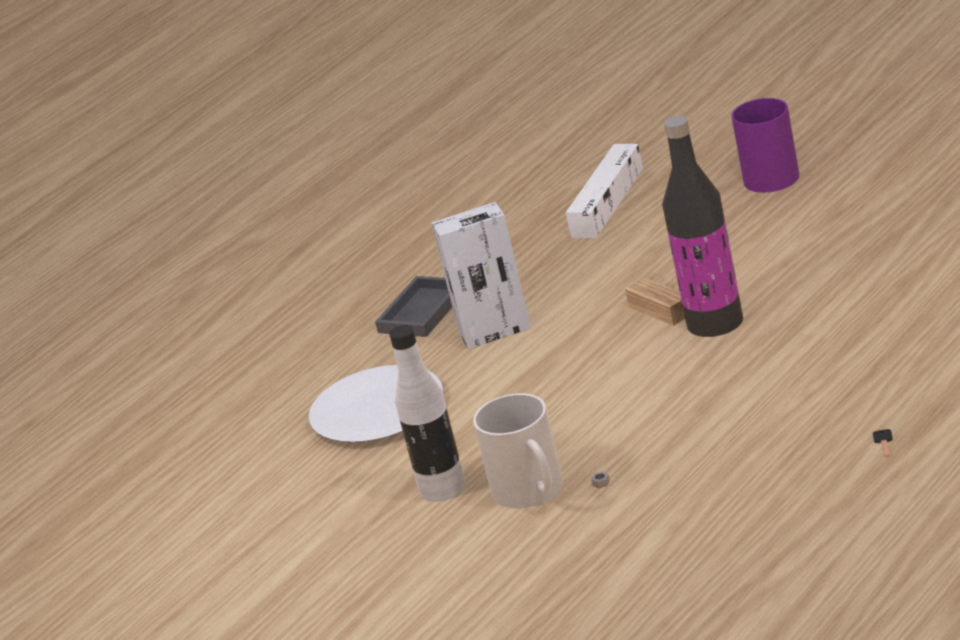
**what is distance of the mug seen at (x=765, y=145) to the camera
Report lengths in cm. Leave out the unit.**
378

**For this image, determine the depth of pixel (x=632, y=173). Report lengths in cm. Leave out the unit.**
393

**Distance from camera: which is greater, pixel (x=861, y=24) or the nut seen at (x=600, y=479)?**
pixel (x=861, y=24)

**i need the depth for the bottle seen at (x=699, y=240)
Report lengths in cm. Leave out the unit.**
344

